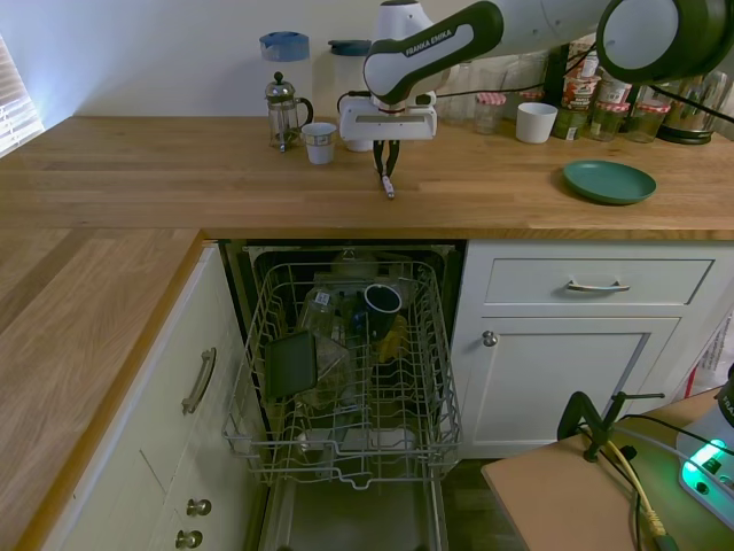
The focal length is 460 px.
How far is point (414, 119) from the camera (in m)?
0.927
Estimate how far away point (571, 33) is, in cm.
57.5
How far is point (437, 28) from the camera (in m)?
0.637
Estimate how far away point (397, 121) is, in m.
0.925
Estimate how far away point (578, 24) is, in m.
0.557
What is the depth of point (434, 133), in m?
0.947
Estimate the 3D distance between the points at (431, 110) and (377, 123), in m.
0.110
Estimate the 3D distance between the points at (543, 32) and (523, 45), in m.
0.029
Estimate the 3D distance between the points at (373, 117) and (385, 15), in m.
0.187
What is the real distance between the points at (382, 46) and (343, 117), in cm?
21.4
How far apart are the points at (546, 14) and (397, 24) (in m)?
0.294
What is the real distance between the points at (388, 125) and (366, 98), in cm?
6.9
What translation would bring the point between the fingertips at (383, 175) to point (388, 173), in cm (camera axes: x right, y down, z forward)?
1.0, 0.0, -1.3
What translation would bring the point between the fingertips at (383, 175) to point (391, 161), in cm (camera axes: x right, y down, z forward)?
1.6, -2.2, -3.4
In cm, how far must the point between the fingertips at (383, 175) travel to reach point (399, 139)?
9.6
